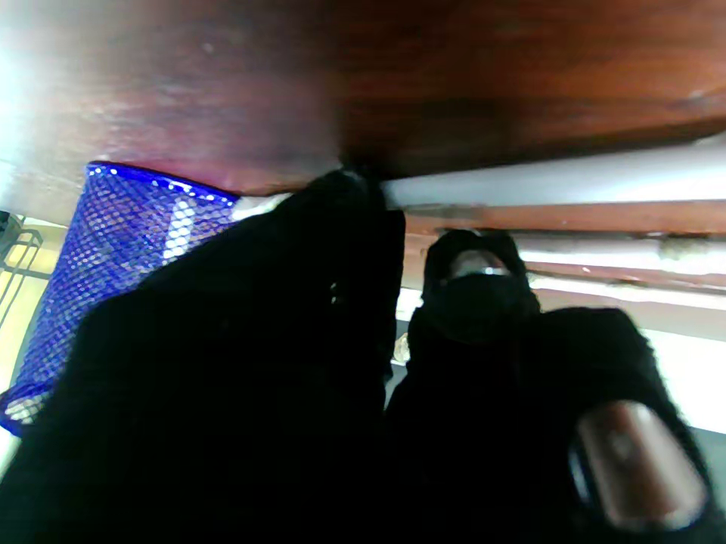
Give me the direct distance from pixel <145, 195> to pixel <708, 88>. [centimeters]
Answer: I get 16.7 centimeters.
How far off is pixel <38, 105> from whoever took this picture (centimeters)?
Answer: The camera is 11.8 centimeters from pixel <38, 105>.
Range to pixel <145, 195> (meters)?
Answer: I'd estimate 0.161 meters.
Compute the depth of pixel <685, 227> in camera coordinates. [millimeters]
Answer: Pixel <685, 227> sits about 91 millimeters away.
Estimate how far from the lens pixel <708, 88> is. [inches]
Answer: It's roughly 1.9 inches from the lens.
